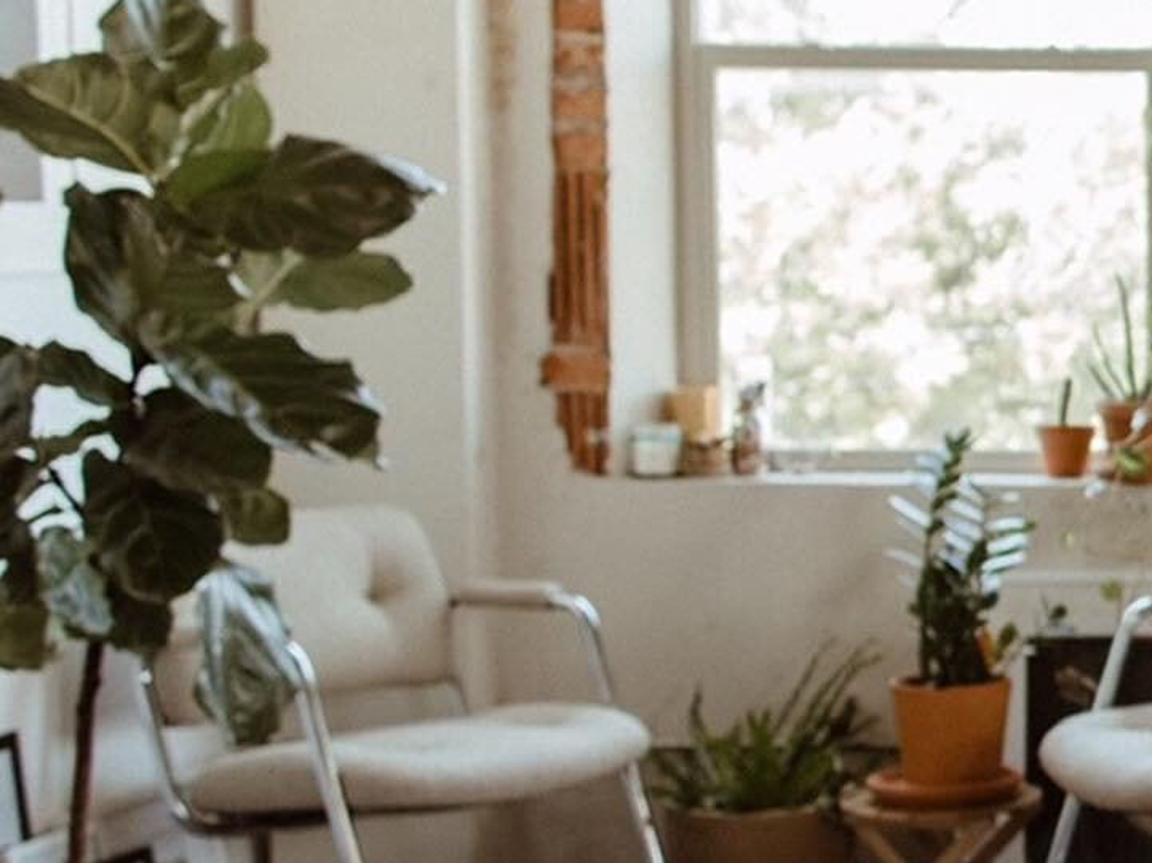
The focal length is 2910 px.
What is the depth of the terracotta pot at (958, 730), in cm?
522.7
